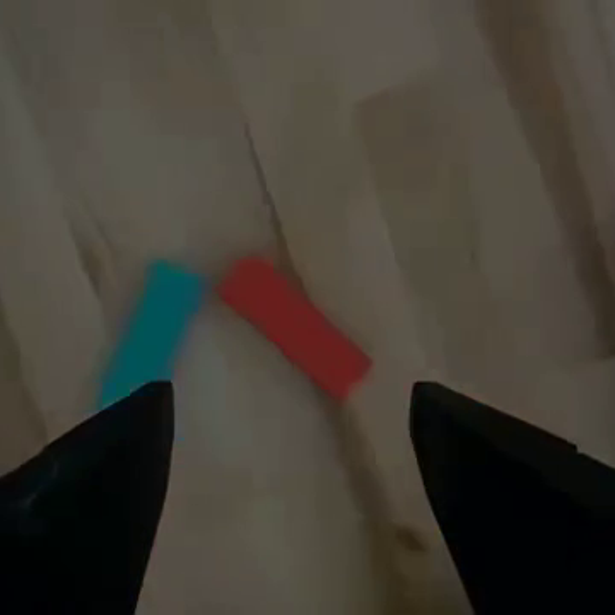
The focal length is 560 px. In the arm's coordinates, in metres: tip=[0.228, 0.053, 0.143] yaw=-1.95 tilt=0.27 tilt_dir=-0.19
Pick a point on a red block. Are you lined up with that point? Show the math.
Red block: pixel (257, 289)
Going straight down, the gripper lands at: (284, 320)
Offset right in the image ≈ -0.012 m
Offset up in the image ≈ 0.014 m
Image right, in the arm's axes = (cos(yaw), sin(yaw)) = (cos(-1.95), sin(-1.95)) = (-0.370, -0.929)
Image up, in the arm's axes = (-sin(yaw), cos(yaw)) = (0.929, -0.370)
Move = offset right * image right + offset up * image up = -0.012 * (-0.370, -0.929) + 0.014 * (0.929, -0.370) = (0.017, 0.006) m
Goal = tip + move = (0.228, 0.053) + (0.017, 0.006) = (0.245, 0.059) m
Distance to move = sqrt(0.017^2 + 0.006^2) = 0.018 m
Lined up (within 0.02 m)? 0.018 < 0.02, so yes
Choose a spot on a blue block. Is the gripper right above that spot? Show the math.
Blue block: pixel (142, 361)
Going straight down, the gripper lands at: (284, 320)
Offset right in the image ≈ -0.063 m
Offset up in the image ≈ -0.018 m
Image right, in the arm's axes = (cos(yaw), sin(yaw)) = (cos(-1.95), sin(-1.95)) = (-0.370, -0.929)
Image up, in the arm's axes = (-sin(yaw), cos(yaw)) = (0.929, -0.370)
Move = offset right * image right + offset up * image up = -0.063 * (-0.370, -0.929) + (-0.018) * (0.929, -0.370) = (0.007, 0.065) m
Goal = tip + move = (0.228, 0.053) + (0.007, 0.065) = (0.235, 0.118) m
Distance to move = sqrt(0.007^2 + 0.065^2) = 0.065 m
Lined up (within 0.02 m)? 0.065 >= 0.02, so no
